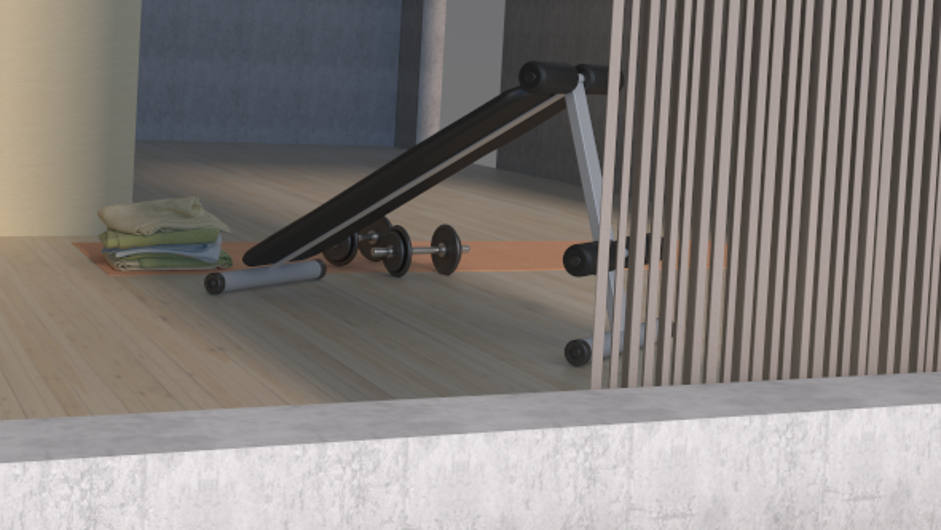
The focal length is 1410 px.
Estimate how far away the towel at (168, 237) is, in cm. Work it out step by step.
Edges: (100, 238), (218, 236)
Physical size ≈ 39.5 cm
Size in pixels = √((218 − 100)² + (238 − 236)²) = 118 px
Depth = focal length × physical size / size in pixels = 1410 × 39.5 / 118 = 472.0 cm
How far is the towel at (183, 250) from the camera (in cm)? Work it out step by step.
Edges: (107, 256), (222, 240)
Physical size ≈ 38.7 cm
Size in pixels = √((222 − 107)² + (256 − 240)²) = 116 px
Depth = focal length × physical size / size in pixels = 1410 × 38.7 / 116 = 470.4 cm
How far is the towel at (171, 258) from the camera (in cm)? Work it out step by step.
Edges: (113, 264), (231, 258)
Physical size ≈ 39.7 cm
Size in pixels = √((231 − 113)² + (264 − 258)²) = 118 px
Depth = focal length × physical size / size in pixels = 1410 × 39.7 / 118 = 474.4 cm
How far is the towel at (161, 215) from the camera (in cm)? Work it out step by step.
Edges: (100, 219), (214, 216)
Physical size ≈ 38.4 cm
Size in pixels = √((214 − 100)² + (219 − 216)²) = 114 px
Depth = focal length × physical size / size in pixels = 1410 × 38.4 / 114 = 474.9 cm
